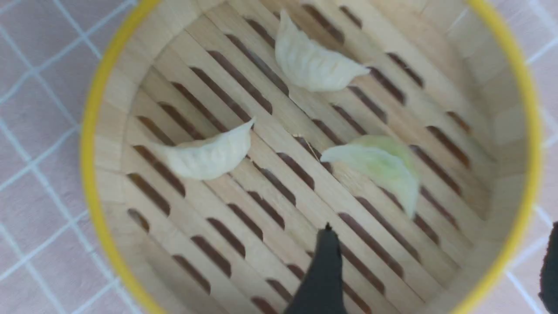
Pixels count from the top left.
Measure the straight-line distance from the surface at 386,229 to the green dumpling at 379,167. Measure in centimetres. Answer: roughly 4.0 cm
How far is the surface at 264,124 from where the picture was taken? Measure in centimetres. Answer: 25.6 cm from the camera.
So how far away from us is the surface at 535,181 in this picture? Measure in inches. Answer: The depth is 8.9 in.
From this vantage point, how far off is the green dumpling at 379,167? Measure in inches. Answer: It's about 9.7 in away.
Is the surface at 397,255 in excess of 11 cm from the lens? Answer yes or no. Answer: yes
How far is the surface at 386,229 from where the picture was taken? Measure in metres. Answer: Maybe 0.253 m.
